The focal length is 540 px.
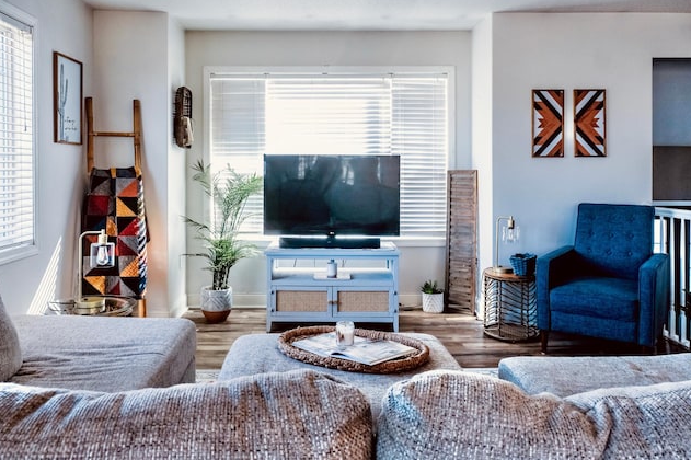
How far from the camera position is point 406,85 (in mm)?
5049

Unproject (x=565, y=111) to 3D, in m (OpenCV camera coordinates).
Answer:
(1.81, -0.98, 4.45)

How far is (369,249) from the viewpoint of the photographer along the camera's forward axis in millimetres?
4442

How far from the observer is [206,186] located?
198 inches

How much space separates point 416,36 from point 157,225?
287 cm

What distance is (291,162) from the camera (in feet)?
14.9

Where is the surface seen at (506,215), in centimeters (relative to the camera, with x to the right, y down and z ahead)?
(133, -12, 449)

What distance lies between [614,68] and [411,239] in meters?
2.22

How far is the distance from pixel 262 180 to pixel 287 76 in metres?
1.00

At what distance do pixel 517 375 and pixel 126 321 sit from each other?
175cm

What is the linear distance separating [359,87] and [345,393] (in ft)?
14.8

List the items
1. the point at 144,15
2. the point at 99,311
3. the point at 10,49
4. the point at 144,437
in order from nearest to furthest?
the point at 144,437, the point at 99,311, the point at 10,49, the point at 144,15

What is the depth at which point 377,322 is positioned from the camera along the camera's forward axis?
4420 mm

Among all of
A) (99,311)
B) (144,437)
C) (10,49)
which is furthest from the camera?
(10,49)

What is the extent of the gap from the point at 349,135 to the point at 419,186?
0.82 m

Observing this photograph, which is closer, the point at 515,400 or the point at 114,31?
the point at 515,400

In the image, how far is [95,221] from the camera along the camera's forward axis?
415 cm

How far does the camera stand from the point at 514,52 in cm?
443

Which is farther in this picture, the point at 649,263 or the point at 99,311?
the point at 649,263

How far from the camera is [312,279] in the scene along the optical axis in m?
4.33

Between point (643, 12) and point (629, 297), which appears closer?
point (629, 297)

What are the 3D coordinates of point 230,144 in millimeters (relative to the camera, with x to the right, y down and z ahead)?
(-1071, -801, 5044)

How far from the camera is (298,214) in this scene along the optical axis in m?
4.55
